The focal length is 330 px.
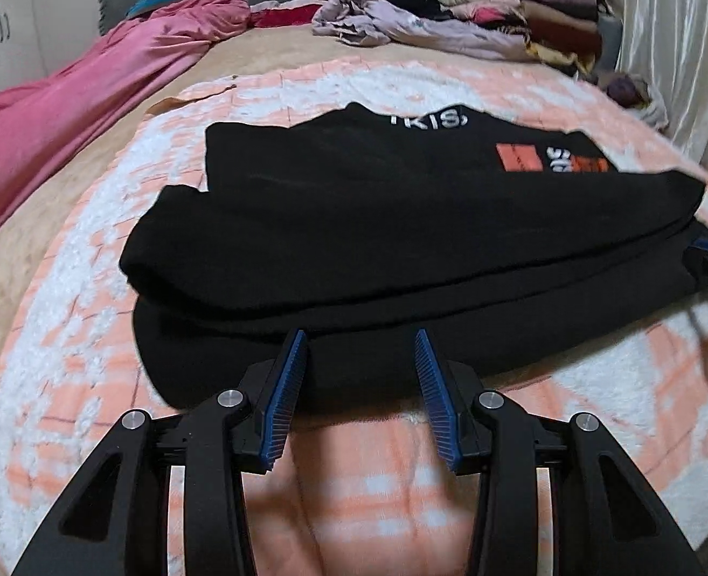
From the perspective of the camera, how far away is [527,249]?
0.152 m

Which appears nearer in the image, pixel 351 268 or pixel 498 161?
pixel 351 268

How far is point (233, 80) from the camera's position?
0.476 m

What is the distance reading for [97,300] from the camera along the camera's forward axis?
6.78 inches

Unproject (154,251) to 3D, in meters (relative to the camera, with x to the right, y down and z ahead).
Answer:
(-0.083, -0.014, 0.119)

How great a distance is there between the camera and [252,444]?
0.068m

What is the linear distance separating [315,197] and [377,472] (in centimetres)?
12.4

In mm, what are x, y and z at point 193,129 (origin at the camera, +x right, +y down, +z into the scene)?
(-196, -187, 335)

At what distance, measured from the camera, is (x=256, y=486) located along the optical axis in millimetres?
113

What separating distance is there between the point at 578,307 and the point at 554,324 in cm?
2.1

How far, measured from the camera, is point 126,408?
0.416 feet

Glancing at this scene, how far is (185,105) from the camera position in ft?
1.332

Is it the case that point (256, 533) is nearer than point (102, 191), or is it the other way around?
point (256, 533)

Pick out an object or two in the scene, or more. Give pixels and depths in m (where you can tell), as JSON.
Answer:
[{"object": "black T-shirt", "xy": [402, 236], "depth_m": 0.150}, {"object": "long pink cloth", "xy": [63, 117]}]

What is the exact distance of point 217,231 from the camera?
5.37 inches

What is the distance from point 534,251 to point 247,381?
0.145m

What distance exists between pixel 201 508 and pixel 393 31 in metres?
0.977

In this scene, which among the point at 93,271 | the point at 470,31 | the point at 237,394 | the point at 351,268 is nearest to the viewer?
the point at 237,394
